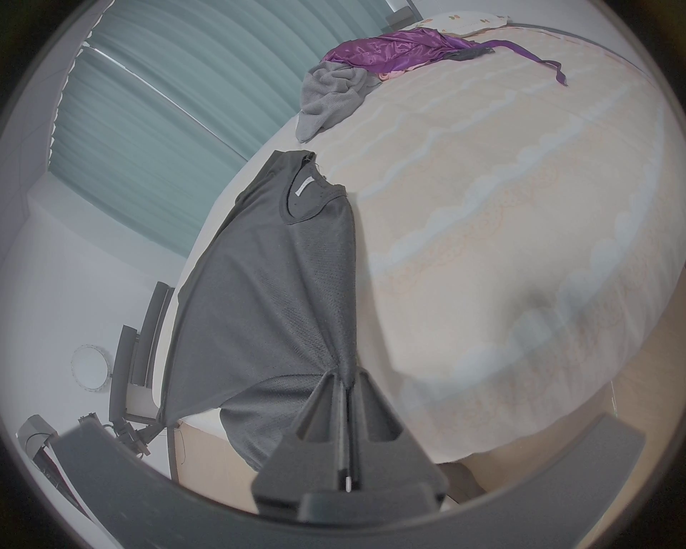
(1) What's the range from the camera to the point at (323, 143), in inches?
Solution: Roughly 11.1 inches.
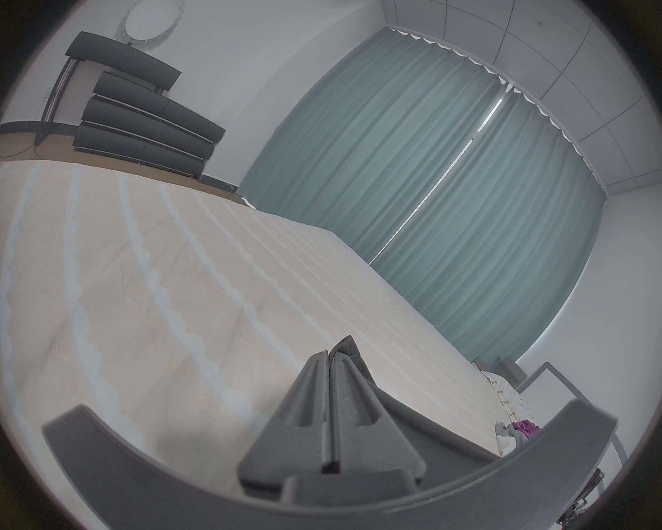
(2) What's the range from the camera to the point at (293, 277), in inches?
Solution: Roughly 12.6 inches.
